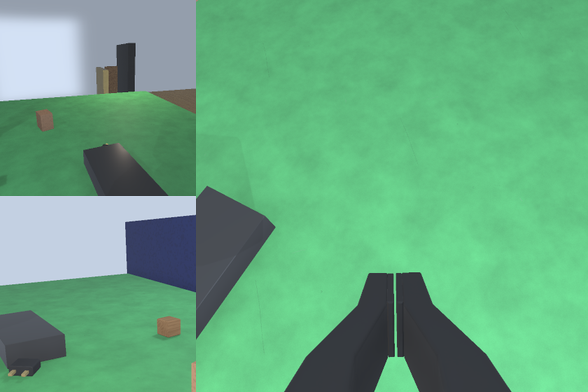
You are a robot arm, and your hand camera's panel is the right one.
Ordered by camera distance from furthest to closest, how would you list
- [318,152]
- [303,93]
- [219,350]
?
[303,93], [318,152], [219,350]

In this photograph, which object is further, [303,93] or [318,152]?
[303,93]

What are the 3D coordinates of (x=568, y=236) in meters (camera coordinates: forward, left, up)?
(0.491, -0.237, -0.055)

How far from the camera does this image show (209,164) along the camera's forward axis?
585 millimetres

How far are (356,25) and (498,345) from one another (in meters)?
0.613

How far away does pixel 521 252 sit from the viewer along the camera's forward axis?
1.595 ft

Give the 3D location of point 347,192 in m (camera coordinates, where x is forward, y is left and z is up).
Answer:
(0.545, 0.066, 0.005)

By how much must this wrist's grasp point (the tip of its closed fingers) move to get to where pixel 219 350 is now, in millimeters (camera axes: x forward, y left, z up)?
(307, 217, -153)

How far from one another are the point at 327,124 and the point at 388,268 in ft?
0.871

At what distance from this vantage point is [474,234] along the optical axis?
50.2 centimetres

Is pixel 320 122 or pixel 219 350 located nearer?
pixel 219 350

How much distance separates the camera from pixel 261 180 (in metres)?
0.565

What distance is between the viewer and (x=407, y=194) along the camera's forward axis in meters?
0.537

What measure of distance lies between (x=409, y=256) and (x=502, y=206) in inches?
5.96

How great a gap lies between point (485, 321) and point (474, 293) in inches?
1.41

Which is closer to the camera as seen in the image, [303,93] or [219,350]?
[219,350]

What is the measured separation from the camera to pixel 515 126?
0.578m

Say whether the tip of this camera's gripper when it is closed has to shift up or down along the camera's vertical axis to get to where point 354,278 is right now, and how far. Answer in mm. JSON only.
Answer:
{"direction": "down", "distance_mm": 69}

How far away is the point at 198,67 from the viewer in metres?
0.687

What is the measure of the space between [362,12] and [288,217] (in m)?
0.452

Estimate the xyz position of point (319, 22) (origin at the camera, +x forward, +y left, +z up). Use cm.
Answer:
(72.1, 14.3, 34.3)

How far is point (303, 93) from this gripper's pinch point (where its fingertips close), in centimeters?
56.1

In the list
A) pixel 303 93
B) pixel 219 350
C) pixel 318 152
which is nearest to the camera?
pixel 219 350

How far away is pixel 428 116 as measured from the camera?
599 mm

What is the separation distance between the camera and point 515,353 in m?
0.432

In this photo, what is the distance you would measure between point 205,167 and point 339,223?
0.247 meters
